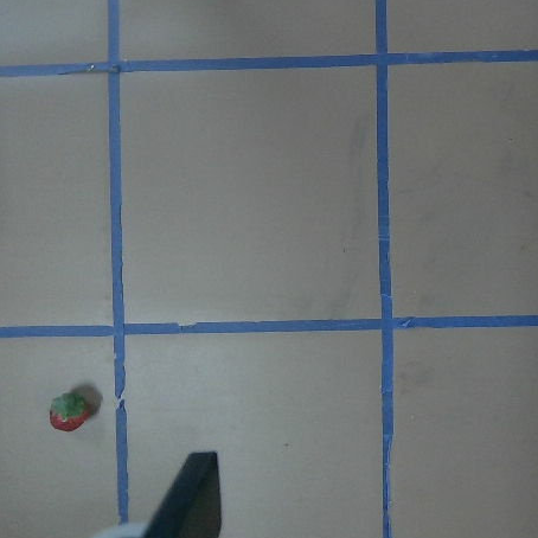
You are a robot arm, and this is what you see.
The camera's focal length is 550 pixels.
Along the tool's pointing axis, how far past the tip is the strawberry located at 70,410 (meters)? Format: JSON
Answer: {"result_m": 0.299}
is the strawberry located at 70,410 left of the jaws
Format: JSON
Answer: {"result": true}
